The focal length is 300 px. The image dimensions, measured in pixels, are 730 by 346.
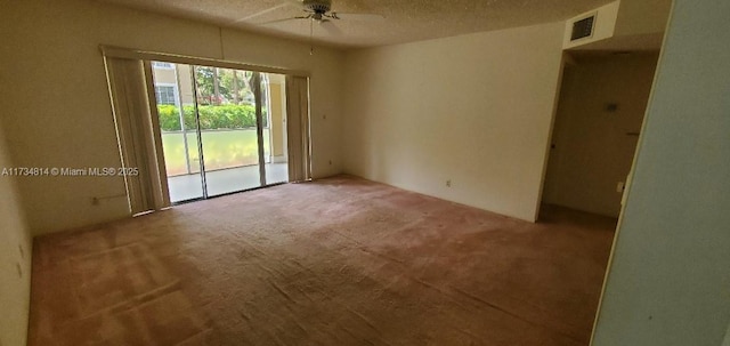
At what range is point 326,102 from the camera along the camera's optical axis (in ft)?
19.1

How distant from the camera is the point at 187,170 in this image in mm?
6211

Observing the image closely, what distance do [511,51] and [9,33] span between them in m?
5.35

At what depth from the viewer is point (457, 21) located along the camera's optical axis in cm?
347

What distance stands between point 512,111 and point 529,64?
589mm

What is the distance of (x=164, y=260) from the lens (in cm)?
277

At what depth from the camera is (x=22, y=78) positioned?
293 centimetres

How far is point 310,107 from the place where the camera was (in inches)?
219

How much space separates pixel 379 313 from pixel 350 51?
494 cm

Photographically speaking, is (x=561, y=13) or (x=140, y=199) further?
(x=140, y=199)

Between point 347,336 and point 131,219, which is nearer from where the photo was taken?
point 347,336

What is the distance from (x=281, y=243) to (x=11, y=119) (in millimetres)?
2900

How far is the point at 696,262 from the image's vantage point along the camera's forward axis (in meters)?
0.78

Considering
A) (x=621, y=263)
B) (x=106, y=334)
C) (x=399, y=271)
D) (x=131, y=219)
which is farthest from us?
(x=131, y=219)

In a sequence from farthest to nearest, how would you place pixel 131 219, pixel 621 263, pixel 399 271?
pixel 131 219 → pixel 399 271 → pixel 621 263

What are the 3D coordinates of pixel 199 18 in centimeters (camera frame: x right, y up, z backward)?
(-212, 197, -379)

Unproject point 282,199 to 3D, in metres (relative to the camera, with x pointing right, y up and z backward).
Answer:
(-1.29, -0.41, -4.63)

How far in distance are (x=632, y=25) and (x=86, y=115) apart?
18.3ft

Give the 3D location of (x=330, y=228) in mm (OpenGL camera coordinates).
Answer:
(-419, -674, -3574)

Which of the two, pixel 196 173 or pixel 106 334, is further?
pixel 196 173

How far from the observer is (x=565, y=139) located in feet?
14.9

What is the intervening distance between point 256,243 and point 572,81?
15.9 feet

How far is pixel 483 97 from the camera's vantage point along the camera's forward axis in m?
4.15
